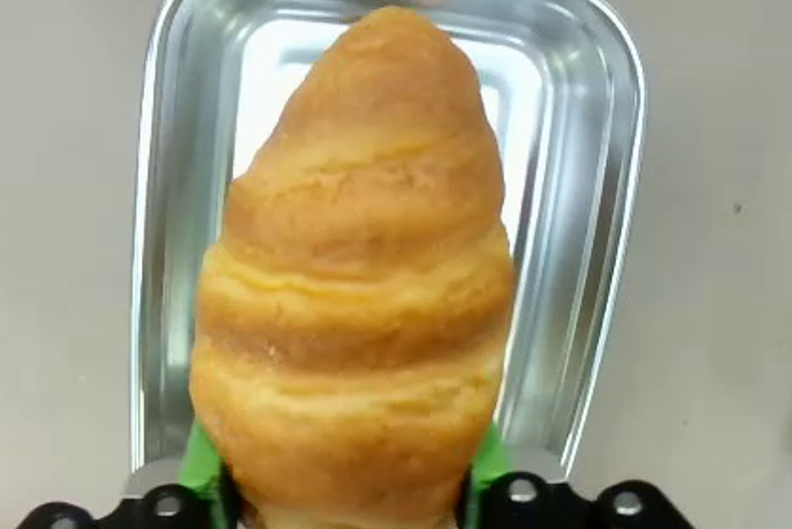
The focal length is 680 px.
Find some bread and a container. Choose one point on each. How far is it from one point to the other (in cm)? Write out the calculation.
Bread: at (357, 308), depth ≈ 10.3 cm
Container: at (160, 234), depth ≈ 18.2 cm
Gap across the image ≈ 4.9 cm
Depth gap = 18.2 - 10.3 = 7.9 cm
Total distance = sqrt(gap across the image^2 + depth gap^2) = sqrt(4.9^2 + 7.9^2) = 9.3 cm
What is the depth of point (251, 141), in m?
0.222
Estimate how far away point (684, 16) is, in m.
0.204
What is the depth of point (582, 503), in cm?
10.0
